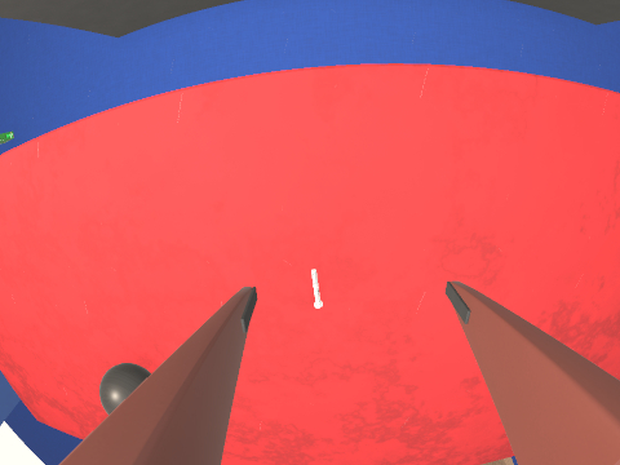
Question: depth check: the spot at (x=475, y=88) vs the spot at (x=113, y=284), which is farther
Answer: spot at (x=113, y=284)

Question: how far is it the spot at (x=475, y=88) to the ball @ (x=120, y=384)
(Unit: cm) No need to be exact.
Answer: 39

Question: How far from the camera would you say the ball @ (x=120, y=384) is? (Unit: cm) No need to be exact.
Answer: 25

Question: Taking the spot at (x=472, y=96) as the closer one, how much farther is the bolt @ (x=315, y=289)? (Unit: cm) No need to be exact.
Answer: 6

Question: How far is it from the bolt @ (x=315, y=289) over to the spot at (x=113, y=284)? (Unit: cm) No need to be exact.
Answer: 19

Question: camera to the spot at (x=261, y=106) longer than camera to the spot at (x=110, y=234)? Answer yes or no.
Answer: No

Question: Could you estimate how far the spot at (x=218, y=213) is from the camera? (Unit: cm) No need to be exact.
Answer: 23

